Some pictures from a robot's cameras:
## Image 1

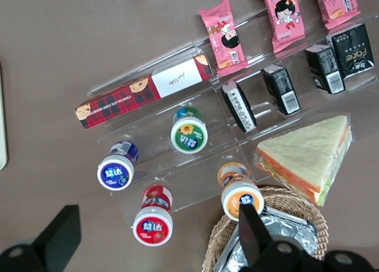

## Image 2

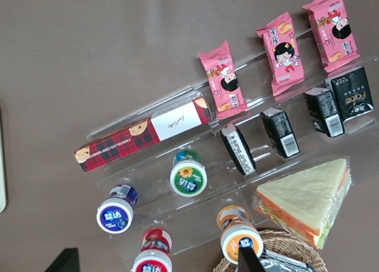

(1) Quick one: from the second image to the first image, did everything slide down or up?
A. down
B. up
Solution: B
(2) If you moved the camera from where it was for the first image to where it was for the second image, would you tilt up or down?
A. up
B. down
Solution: A
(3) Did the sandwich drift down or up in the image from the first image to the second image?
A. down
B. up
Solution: A
